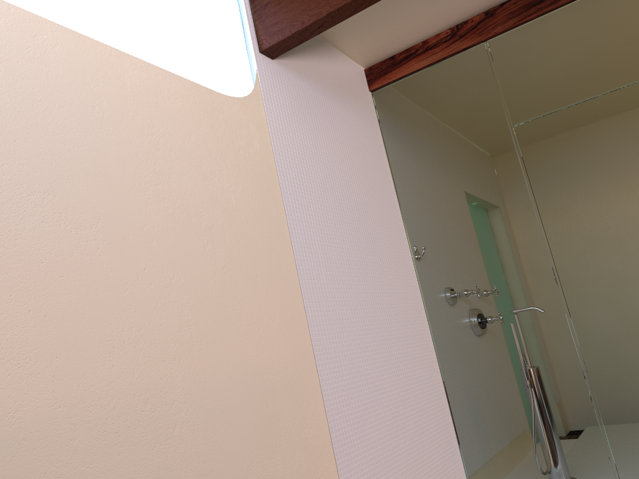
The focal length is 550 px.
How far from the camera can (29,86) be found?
4.39ft

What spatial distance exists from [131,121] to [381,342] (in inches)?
54.1

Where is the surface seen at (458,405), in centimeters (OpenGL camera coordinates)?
(70, -72, -277)

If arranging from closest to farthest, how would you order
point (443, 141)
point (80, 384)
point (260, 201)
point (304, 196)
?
point (80, 384), point (260, 201), point (304, 196), point (443, 141)

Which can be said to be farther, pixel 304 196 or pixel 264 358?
pixel 304 196

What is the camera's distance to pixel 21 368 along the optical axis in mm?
1127

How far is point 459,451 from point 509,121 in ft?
9.08

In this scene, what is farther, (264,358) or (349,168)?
(349,168)

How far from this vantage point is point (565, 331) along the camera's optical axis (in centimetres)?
250

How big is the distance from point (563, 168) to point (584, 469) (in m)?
1.35

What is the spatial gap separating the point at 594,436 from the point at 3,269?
2384 mm

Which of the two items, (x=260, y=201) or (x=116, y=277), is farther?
(x=260, y=201)

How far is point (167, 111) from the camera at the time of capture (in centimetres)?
171

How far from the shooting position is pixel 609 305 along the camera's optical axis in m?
2.41

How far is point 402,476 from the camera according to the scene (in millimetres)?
2253

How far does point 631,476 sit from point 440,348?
3.19 feet

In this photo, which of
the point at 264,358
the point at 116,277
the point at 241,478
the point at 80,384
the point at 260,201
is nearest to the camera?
the point at 80,384

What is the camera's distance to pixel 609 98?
2.47 m

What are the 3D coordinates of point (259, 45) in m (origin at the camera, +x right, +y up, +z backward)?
(-0.25, 0.89, -2.28)

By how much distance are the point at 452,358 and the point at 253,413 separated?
144 cm

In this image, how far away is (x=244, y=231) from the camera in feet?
6.04

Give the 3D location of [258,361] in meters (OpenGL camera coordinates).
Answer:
(-0.19, -0.31, -1.72)

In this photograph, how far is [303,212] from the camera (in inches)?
85.8
